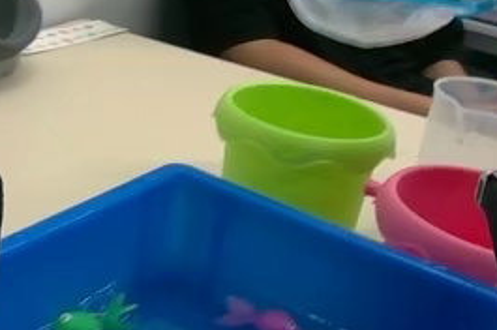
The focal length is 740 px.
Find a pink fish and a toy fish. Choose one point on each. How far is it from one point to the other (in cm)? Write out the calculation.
Pink fish: pixel (271, 321), depth ≈ 38.7 cm
Toy fish: pixel (83, 329), depth ≈ 35.6 cm
Gap across the image ≈ 9.4 cm
Depth gap = 38.7 - 35.6 = 3.1 cm
Distance = √(gap across the image² + depth gap²) = √(9.4² + 3.1²) = 9.9 cm
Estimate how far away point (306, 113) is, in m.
0.536
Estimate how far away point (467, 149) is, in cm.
50.5
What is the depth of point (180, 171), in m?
0.402
